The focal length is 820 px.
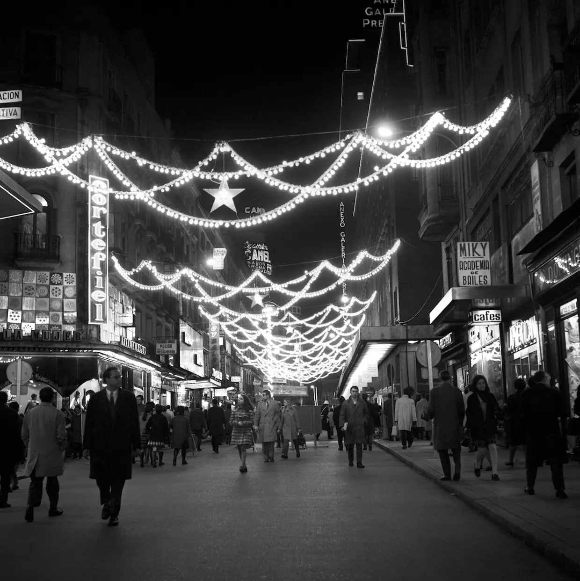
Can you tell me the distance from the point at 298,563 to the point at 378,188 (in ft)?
165

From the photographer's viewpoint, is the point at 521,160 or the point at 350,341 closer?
the point at 521,160

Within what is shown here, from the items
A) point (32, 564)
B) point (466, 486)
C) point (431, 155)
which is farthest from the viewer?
point (431, 155)

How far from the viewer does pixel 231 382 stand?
234ft

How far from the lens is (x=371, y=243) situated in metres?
66.8

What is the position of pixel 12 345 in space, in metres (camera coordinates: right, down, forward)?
(-11.08, 2.21, 32.62)

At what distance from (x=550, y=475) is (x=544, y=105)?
7386 mm

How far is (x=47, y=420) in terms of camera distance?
34.2ft

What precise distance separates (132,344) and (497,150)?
21.9 metres

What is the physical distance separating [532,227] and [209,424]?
14.2 metres

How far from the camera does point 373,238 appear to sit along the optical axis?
211 feet

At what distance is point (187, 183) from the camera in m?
60.1

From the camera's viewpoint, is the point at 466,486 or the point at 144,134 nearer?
the point at 466,486

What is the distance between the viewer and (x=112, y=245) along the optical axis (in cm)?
3694

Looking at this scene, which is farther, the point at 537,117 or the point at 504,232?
the point at 504,232

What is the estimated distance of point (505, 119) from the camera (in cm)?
2073

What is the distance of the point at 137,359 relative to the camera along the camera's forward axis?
3834cm

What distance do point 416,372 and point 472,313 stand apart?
1747 centimetres

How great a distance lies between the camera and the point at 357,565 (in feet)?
21.6

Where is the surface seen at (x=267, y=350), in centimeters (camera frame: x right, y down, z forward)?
(-188, 494, 6769)

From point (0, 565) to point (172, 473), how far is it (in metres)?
11.1

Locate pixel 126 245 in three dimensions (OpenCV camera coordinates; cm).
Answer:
(-807, -222, 4025)

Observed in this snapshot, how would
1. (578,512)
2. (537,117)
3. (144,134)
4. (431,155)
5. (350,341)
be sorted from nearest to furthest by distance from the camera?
(578,512) → (537,117) → (431,155) → (144,134) → (350,341)
